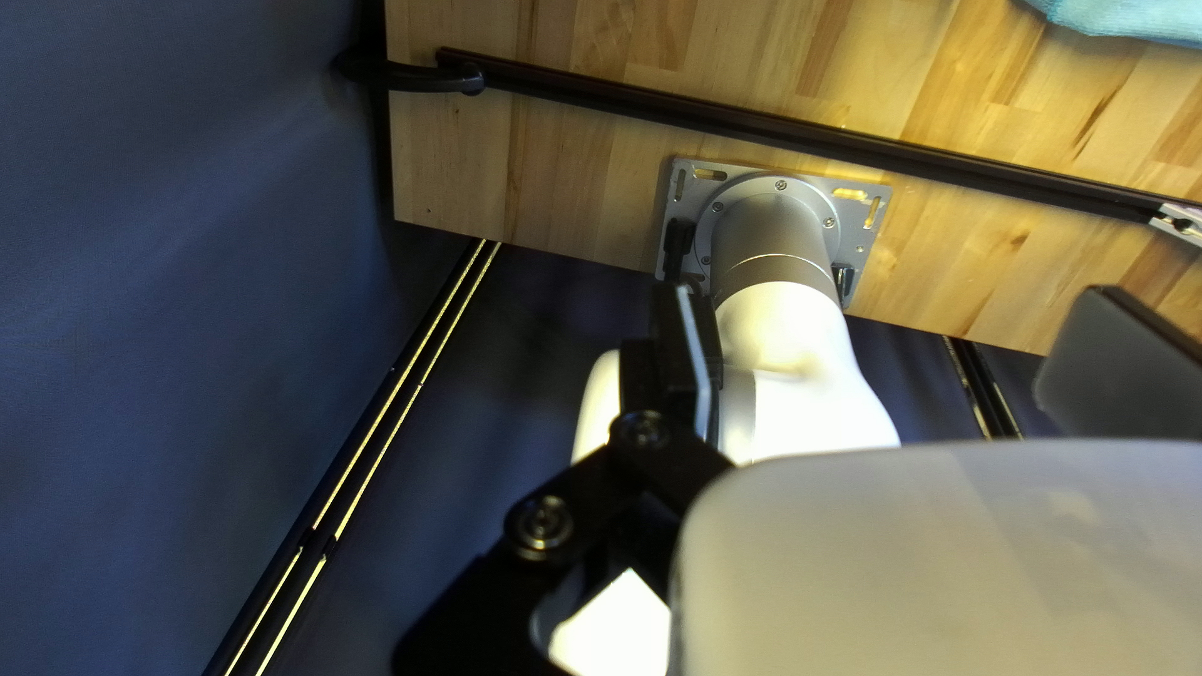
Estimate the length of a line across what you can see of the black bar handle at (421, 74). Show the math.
Actual size: about 11.9 cm
Edge pixels: (333, 63), (485, 83)
Size in pixels = sqrt((485 - 333)^2 + (83 - 63)^2) = 153 px
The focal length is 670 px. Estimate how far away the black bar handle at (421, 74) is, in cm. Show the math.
Distance from the camera = focal length * actual size / size in pixels = 670 * 11.9 / 153 = 52.1 cm
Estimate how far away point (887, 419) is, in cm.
35.0
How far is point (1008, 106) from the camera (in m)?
0.501
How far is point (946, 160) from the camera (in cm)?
52.1
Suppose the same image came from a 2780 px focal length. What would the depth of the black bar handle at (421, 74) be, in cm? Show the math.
Distance from the camera = focal length * actual size / size in pixels = 2780 * 11.9 / 153 = 216.2 cm
